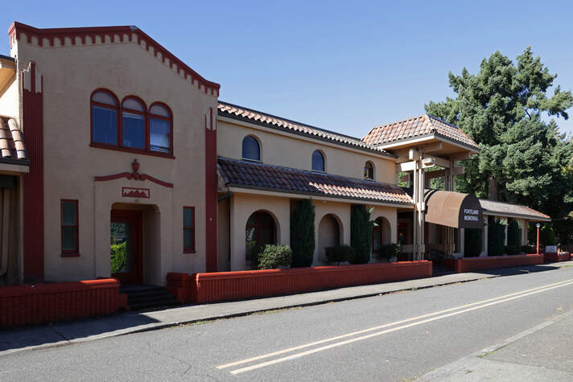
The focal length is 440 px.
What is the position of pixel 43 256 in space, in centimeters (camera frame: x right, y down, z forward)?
(-584, 159, 1047)

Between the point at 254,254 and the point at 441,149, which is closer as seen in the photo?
the point at 254,254

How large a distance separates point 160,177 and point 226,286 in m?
3.76

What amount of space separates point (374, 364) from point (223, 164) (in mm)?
9691

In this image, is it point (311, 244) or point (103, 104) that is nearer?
point (103, 104)

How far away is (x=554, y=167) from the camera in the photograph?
1446 inches

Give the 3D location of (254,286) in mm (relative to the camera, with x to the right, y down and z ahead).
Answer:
(-962, 2899, 13172)

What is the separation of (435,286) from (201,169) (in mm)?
10545

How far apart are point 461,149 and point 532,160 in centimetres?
1694

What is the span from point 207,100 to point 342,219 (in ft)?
25.3

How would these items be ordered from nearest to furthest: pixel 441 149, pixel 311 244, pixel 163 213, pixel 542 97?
pixel 163 213
pixel 311 244
pixel 441 149
pixel 542 97

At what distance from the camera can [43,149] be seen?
35.0 feet

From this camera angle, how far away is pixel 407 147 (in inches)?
880

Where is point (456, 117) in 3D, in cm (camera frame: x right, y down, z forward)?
(1634, -703, 4178)

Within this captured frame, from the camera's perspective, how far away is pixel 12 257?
10.5 meters

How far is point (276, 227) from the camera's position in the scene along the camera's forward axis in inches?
634

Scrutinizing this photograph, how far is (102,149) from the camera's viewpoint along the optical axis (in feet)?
38.4

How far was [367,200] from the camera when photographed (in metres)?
18.9

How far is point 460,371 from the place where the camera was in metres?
5.91

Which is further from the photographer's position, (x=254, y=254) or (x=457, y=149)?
(x=457, y=149)

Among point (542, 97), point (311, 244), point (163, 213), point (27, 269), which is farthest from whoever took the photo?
point (542, 97)

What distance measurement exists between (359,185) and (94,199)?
1198cm

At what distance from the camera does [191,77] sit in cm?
1398
